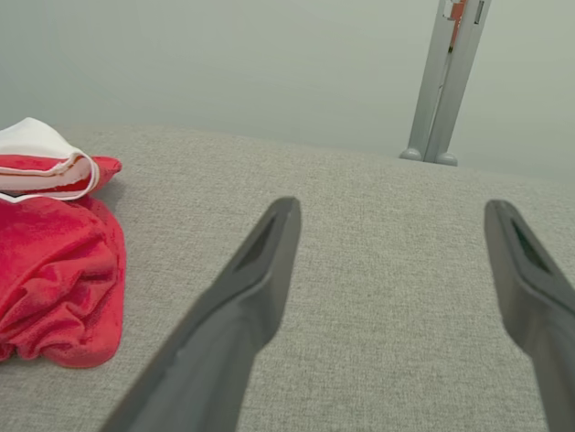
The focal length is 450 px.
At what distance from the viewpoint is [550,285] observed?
0.231 feet

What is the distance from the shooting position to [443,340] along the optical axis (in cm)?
24.2

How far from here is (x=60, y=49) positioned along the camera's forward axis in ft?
2.43

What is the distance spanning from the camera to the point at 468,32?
0.64 m

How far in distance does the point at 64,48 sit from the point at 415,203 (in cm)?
63.6

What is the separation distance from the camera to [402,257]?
11.71 inches

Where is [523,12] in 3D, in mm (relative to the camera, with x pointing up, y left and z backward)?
(313, -357, -611)

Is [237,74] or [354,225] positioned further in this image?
[237,74]

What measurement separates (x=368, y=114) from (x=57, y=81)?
0.50 metres

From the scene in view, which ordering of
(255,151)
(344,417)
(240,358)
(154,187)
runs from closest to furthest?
1. (240,358)
2. (344,417)
3. (154,187)
4. (255,151)

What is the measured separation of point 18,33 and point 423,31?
24.24 inches

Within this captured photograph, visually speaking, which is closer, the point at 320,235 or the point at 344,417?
the point at 344,417

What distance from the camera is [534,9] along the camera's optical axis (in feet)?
1.99

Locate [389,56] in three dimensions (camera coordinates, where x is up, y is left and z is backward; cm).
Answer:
(25.3, -16.0, -67.7)

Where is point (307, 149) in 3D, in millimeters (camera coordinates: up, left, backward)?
(67, -21, -450)

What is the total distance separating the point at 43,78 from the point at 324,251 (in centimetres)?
66.9

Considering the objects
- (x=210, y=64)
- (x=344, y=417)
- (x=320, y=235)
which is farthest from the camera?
(x=210, y=64)

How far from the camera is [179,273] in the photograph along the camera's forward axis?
28.3 centimetres

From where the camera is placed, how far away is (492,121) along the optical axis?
0.72 m

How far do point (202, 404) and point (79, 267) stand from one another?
19.9 centimetres

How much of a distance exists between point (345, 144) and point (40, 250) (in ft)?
1.92

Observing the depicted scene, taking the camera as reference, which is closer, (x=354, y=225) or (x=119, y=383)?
(x=119, y=383)

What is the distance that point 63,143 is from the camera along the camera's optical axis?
36.5cm
